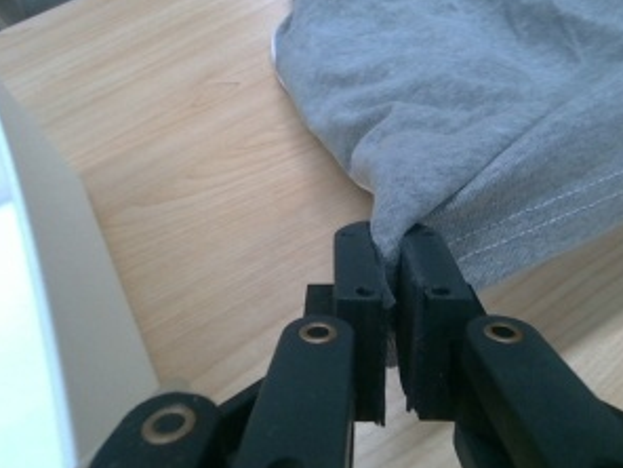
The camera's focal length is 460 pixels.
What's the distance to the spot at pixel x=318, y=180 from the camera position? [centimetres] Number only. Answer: 23.5
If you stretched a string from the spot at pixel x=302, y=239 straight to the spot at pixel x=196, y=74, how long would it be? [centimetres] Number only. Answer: 14.9
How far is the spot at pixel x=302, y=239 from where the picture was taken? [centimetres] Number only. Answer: 21.8
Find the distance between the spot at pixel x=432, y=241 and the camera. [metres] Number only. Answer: 0.103
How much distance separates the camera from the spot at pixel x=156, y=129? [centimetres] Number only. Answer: 27.7
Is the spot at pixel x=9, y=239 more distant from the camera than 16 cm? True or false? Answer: True.
